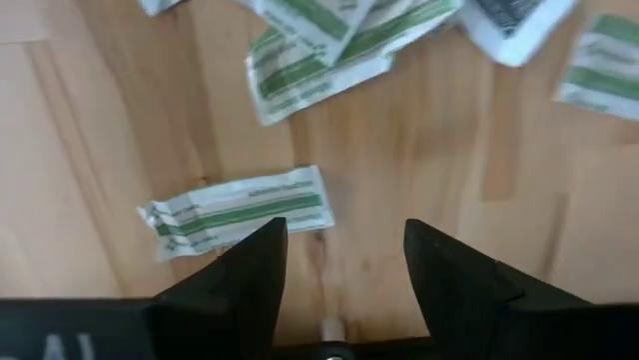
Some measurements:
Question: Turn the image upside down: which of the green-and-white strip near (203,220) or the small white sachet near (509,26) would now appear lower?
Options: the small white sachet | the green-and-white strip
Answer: the small white sachet

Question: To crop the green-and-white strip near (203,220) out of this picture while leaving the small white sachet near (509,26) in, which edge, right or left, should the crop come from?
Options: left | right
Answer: left

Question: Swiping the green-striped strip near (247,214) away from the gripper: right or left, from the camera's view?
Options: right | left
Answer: left

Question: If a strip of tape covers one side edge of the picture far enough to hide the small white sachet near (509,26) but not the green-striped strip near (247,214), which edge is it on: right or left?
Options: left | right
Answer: right

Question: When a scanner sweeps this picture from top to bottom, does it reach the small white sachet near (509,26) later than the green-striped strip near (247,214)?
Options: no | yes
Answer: no

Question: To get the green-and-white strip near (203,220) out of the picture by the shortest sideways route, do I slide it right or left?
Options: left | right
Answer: left

